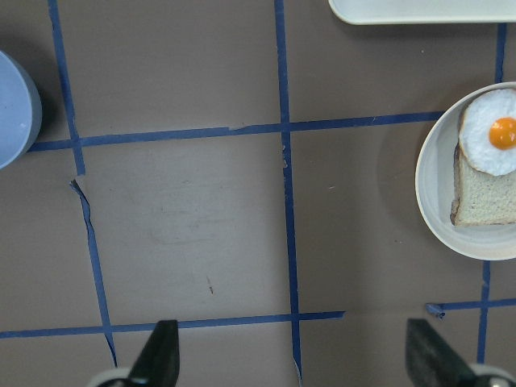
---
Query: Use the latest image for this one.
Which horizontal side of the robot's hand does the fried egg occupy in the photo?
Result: right
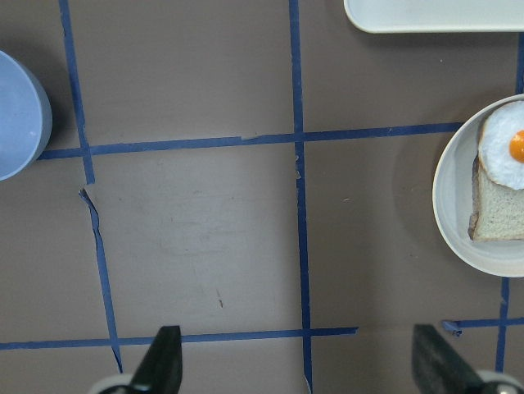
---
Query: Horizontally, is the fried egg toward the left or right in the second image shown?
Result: right
